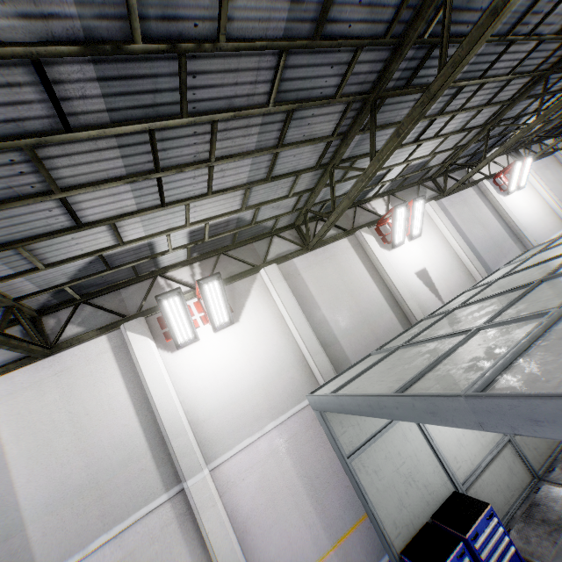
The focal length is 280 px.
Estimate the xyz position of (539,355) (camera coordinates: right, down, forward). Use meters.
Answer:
(2.41, 0.69, 2.62)

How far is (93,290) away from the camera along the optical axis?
716cm

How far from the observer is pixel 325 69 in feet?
14.8

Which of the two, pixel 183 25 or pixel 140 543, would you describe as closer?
pixel 183 25

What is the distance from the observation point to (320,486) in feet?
23.1

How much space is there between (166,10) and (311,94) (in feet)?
8.67

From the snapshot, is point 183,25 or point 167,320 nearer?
point 183,25

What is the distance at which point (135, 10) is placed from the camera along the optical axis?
2.69 metres

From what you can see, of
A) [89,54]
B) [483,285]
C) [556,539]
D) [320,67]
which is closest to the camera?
[89,54]

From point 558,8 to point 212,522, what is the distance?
13386mm

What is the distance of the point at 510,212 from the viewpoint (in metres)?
13.1

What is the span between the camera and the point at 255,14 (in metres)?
3.30

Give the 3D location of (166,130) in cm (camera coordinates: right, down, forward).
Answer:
(-167, -219, 409)

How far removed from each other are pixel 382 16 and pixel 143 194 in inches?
185

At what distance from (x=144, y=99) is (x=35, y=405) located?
6.63 meters

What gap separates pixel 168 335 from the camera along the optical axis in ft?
24.0

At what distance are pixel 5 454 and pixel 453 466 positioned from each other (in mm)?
9352

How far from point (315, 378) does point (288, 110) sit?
6574mm

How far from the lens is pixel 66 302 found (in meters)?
6.94

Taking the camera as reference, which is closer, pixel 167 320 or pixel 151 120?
pixel 151 120

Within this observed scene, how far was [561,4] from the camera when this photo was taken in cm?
606

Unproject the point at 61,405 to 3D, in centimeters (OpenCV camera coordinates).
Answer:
(-483, 274, 620)

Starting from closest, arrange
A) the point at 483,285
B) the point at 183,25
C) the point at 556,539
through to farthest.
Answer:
1. the point at 183,25
2. the point at 556,539
3. the point at 483,285
